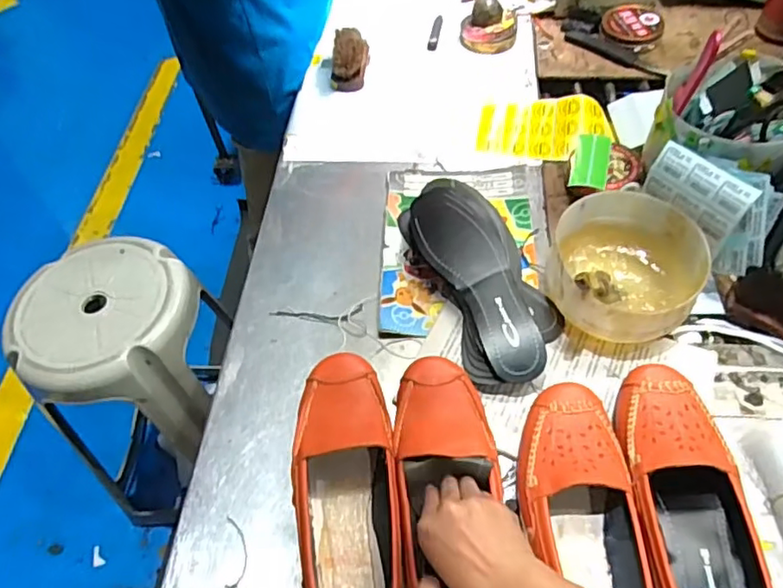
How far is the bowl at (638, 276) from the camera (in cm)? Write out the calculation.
Opposite edges: (545, 267), (711, 267)
Actual size across the view ≈ 17.1 cm
Size in pixels = 711 - 545 = 166 px
Focal length ≈ 590 px
Distance from the camera = focal length * actual size / size in pixels = 590 * 17.1 / 166 = 60.8 cm
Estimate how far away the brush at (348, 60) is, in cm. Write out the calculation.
Opposite edges: (351, 27), (348, 92)
Actual size across the view ≈ 9.7 cm
Size in pixels = sqrt((351 - 348)^2 + (92 - 27)^2) = 65 px
Distance from the camera = focal length * actual size / size in pixels = 590 * 9.7 / 65 = 88.0 cm
